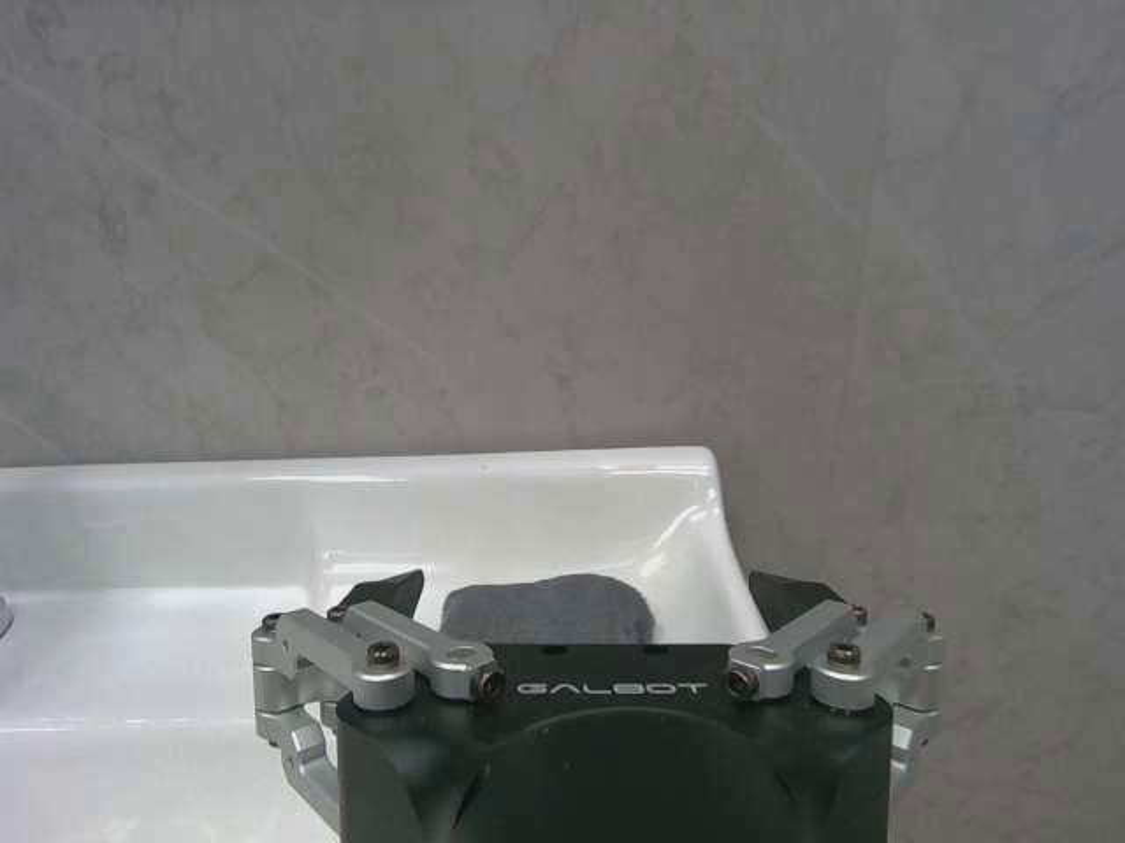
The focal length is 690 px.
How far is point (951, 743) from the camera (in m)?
0.496
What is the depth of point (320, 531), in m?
0.365
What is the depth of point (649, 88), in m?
0.314
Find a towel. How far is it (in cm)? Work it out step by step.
Location: (545, 610)
Endpoints: (443, 611), (649, 607)
Span in the image = sqrt((649 - 443)^2 + (611 - 607)^2) = 206 px
Actual span: about 9.3 cm
Distance from the camera = focal length * actual span / span in the image = 690 * 9.3 / 206 = 31.2 cm
